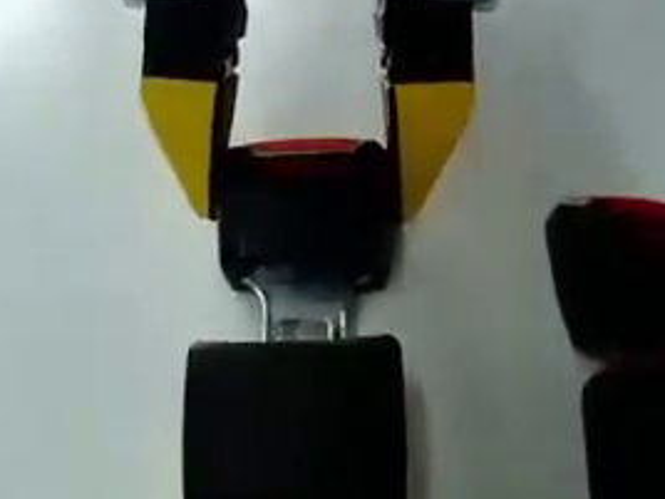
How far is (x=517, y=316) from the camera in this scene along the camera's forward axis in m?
0.148

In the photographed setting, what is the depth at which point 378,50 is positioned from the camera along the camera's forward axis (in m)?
0.213

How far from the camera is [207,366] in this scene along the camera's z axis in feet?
0.356

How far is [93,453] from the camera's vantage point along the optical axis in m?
0.130

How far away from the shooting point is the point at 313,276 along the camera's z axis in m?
0.144

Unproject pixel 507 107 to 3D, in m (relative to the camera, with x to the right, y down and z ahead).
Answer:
(0.068, -0.058, 0.194)

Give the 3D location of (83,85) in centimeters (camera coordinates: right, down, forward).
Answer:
(-11.1, -8.1, 21.7)

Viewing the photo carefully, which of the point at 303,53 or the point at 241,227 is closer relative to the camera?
the point at 241,227

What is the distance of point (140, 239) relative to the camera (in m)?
0.167

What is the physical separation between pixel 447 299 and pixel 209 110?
0.279 feet

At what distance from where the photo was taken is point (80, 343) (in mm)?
148

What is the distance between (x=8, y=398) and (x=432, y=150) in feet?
0.488

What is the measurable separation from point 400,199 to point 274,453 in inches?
3.29

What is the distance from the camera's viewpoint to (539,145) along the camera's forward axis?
18.4 cm

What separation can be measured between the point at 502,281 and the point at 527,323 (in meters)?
0.015

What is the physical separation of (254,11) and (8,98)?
0.128m

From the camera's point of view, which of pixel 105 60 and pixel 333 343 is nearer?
pixel 333 343

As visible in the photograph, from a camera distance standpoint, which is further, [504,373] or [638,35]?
[638,35]

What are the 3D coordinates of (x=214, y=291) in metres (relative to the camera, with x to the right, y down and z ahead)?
(-0.035, 0.012, 0.155)

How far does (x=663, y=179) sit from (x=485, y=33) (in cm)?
10.0

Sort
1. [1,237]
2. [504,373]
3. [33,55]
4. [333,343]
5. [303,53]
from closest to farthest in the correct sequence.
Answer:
[333,343], [504,373], [1,237], [303,53], [33,55]

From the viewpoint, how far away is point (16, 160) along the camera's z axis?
19.5 cm

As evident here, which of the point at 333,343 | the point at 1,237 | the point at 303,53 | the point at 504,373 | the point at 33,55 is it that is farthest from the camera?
the point at 33,55
